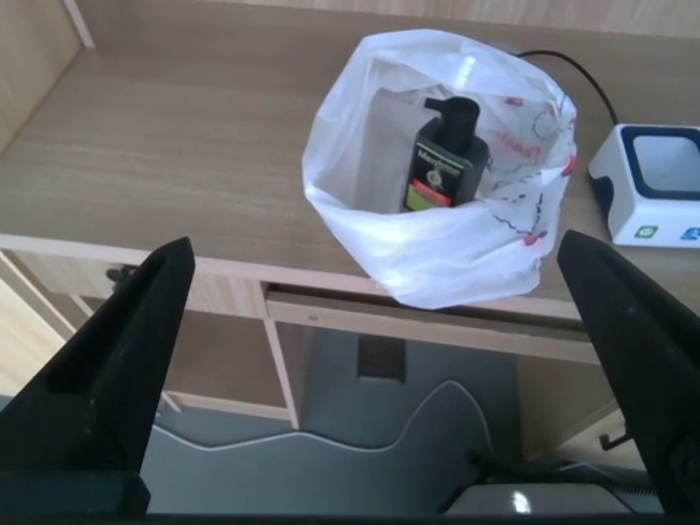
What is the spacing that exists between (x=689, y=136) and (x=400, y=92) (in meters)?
0.30

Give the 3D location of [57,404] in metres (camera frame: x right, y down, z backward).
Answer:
(-0.048, 0.023, -0.075)

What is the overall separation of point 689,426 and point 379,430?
104.9 centimetres

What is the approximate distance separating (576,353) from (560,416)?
1.201 ft

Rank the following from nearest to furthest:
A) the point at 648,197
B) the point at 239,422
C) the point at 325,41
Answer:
the point at 648,197, the point at 325,41, the point at 239,422

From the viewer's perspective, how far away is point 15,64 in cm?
54.5

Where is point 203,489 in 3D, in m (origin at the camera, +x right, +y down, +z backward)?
(-0.312, 0.484, -0.997)

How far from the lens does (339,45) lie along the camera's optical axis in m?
0.69

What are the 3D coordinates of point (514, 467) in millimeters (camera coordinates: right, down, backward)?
(345, 433, -1016)

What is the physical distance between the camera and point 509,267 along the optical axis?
0.43 m

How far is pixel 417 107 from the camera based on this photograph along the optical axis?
22.80 inches

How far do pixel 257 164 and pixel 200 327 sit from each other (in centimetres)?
62.5

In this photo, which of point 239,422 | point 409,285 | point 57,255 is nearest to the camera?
point 409,285

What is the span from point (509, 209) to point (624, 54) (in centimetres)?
43.7

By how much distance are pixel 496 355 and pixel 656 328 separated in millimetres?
1147

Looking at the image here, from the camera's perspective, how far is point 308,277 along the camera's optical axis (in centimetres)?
47.0

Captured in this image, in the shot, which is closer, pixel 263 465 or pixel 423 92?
pixel 423 92

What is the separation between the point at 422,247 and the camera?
392mm

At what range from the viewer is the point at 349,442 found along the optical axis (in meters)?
1.06

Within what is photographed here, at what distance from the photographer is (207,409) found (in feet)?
3.55

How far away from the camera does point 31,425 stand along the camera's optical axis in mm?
72

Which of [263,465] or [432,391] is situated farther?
[432,391]
